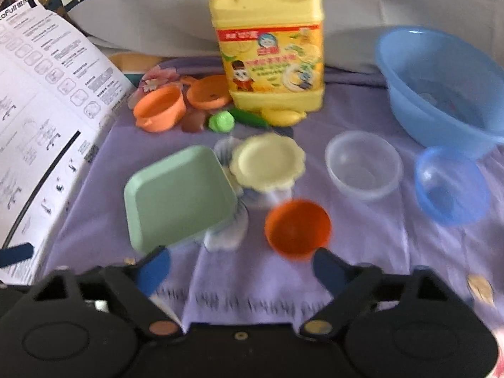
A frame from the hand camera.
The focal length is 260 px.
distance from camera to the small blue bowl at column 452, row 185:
266 millimetres.
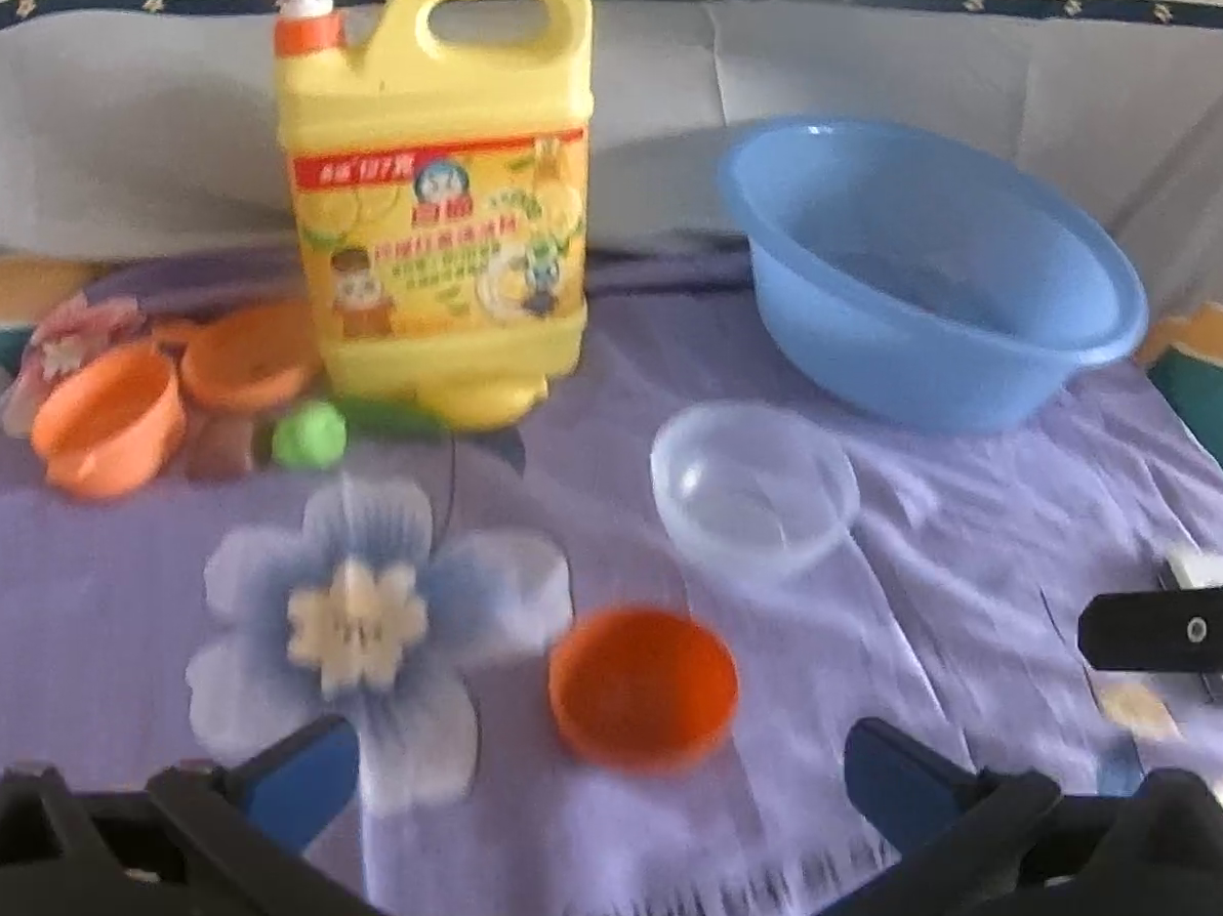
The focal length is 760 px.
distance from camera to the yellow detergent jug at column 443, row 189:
322 millimetres.
